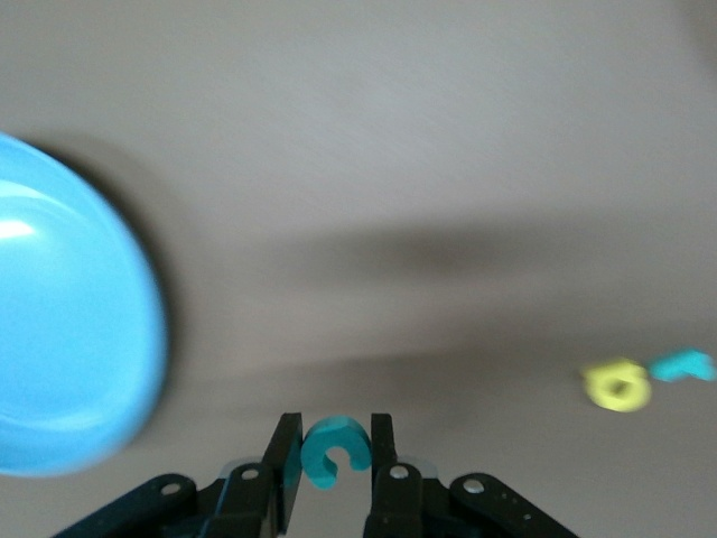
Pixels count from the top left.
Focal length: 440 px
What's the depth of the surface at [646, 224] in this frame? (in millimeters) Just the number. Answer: 213
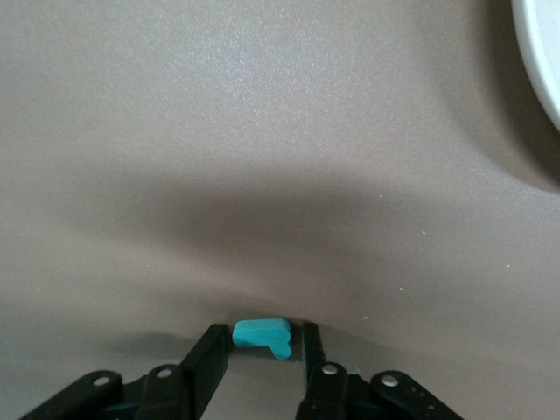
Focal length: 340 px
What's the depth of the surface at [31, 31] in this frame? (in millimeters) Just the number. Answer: 125
